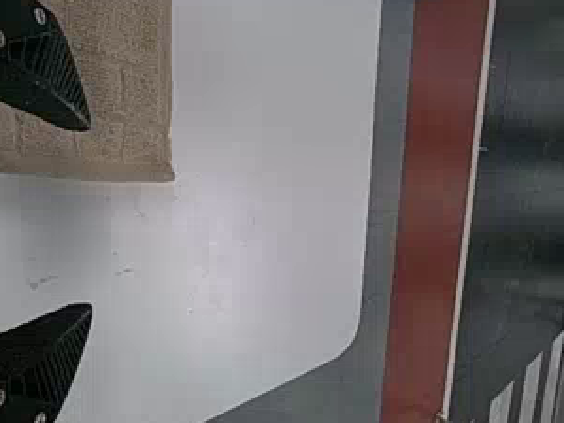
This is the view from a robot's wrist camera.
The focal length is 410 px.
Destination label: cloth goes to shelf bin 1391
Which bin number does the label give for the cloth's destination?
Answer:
Bin 1391
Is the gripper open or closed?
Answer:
Open
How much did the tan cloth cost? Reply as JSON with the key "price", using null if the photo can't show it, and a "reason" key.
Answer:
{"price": null, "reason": "The photo can't show what the cloth cost."}
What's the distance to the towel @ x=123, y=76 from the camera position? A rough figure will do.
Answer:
I'd say 0.2 m.
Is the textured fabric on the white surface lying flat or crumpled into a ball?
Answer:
Lying flat
